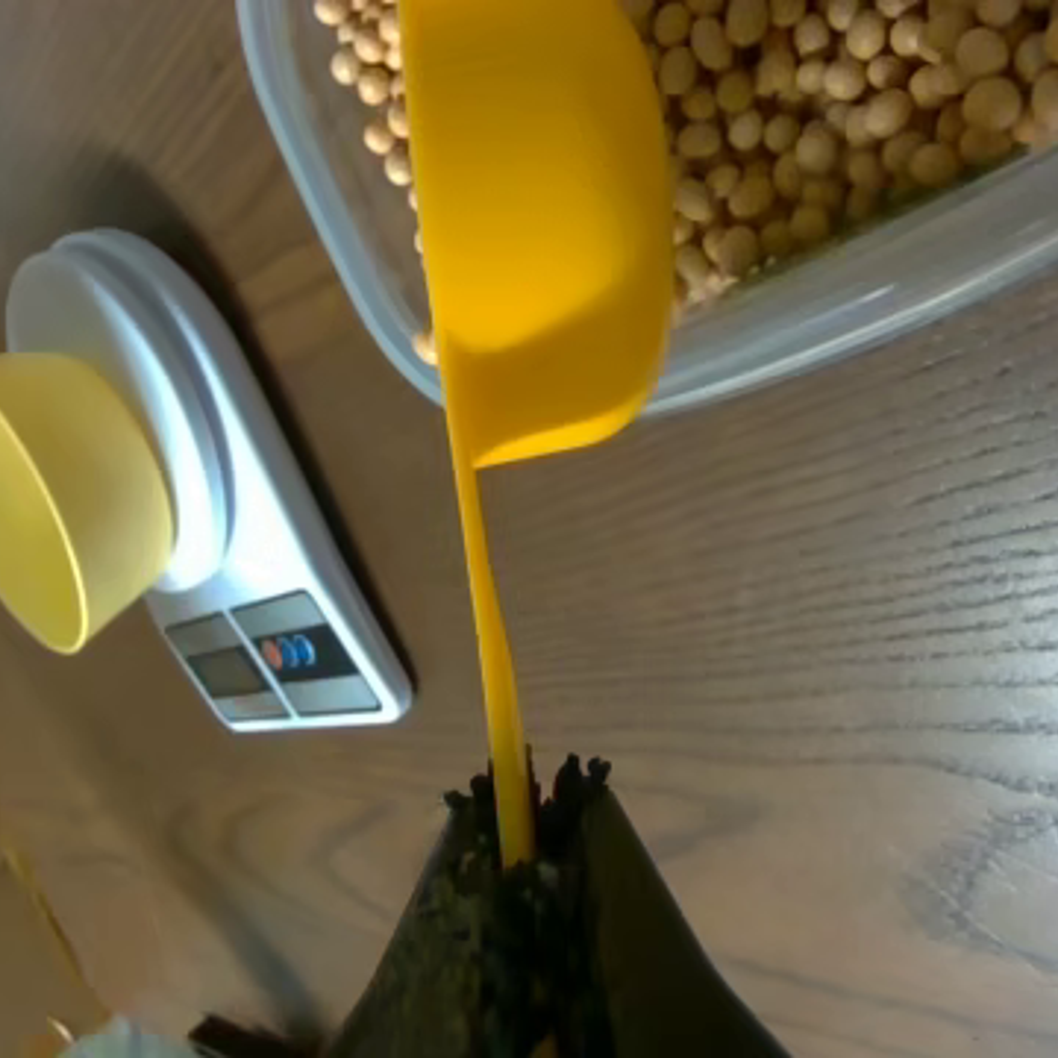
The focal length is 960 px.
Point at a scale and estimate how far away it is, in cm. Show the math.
Pixel: (254, 601)
Edge pixels: (67, 240), (325, 725)
Span in the image = √((325 - 67)² + (725 - 240)²) = 549 px
True span ≈ 21.1 cm
Depth = focal length · true span / span in the image = 960 · 21.1 / 549 = 36.9 cm
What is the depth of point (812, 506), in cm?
22.4
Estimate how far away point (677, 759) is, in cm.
28.8
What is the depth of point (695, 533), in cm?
25.1
